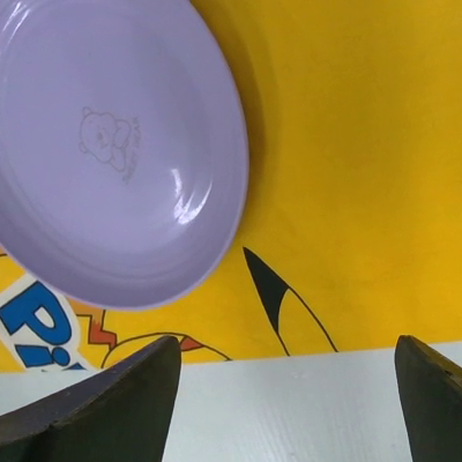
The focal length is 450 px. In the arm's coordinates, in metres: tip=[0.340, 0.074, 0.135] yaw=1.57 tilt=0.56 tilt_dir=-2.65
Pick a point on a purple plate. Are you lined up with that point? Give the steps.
Purple plate: pixel (88, 116)
Where the gripper would land: (348, 242)
Offset right in the image ≈ -0.156 m
Offset up in the image ≈ 0.064 m
Image right, in the arm's axes = (cos(yaw), sin(yaw)) = (cos(1.57), sin(1.57)) = (0.001, 1.000)
Image up, in the arm's axes = (-sin(yaw), cos(yaw)) = (-1.000, 0.001)
Move = offset right × image right + offset up × image up = -0.156 × (0.001, 1.000) + 0.064 × (-1.000, 0.001) = (-0.064, -0.156) m
New position = tip + move = (0.340, 0.074) + (-0.064, -0.156) = (0.276, -0.082) m
Distance to move = √((-0.064)² + (-0.156)²) = 0.169 m
Lined up (within 0.02 m)? 0.169 ≥ 0.02, so no
